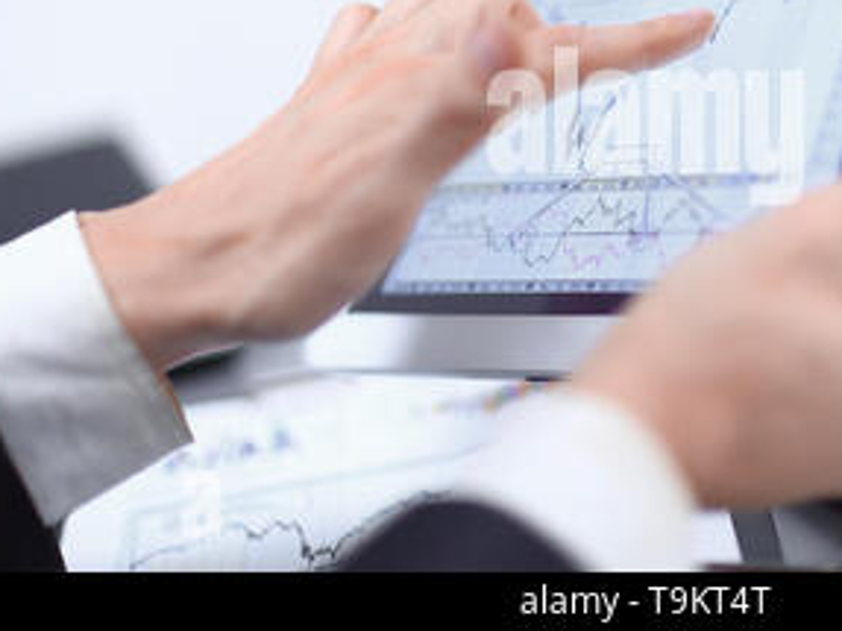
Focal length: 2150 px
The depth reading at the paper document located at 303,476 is 0.69 m.
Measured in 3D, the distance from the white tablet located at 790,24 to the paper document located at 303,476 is 0.22 m.
